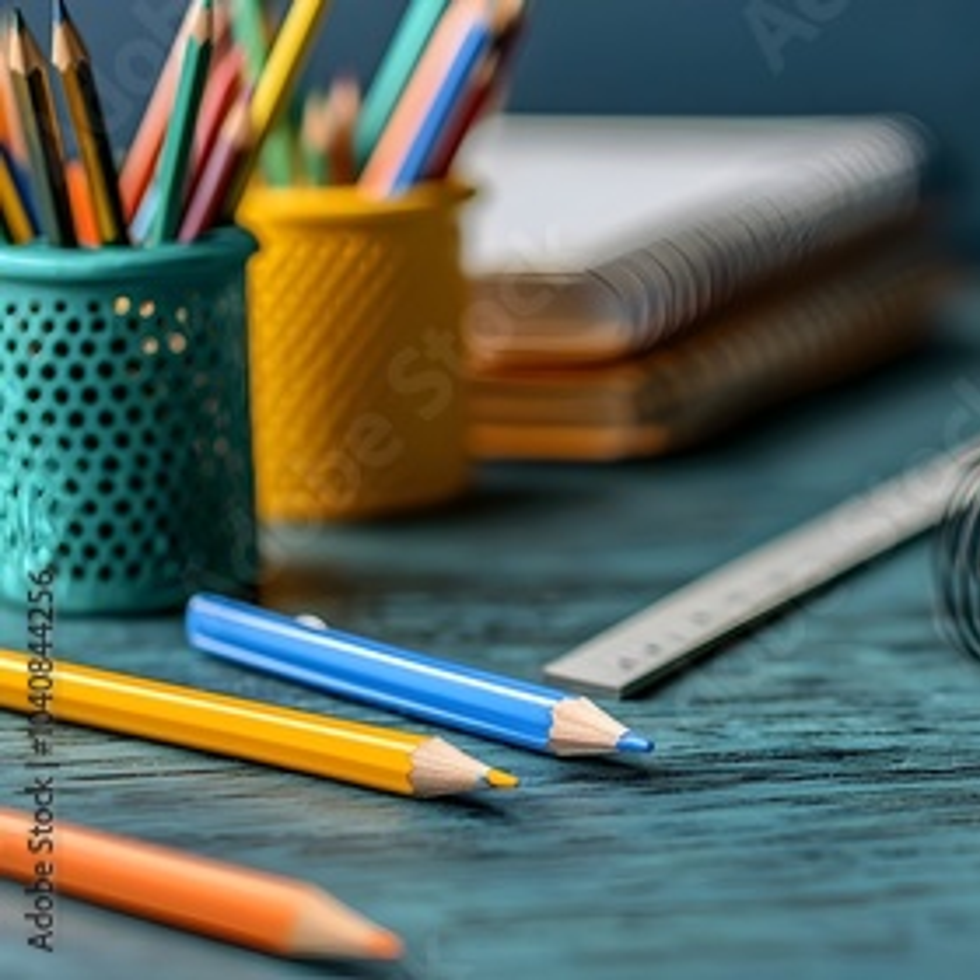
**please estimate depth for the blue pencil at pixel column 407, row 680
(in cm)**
88.5

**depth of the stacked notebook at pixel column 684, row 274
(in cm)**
111.3

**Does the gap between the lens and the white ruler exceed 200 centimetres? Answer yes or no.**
No

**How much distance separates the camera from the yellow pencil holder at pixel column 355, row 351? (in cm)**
103.5

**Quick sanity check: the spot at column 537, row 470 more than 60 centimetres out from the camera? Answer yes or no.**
Yes

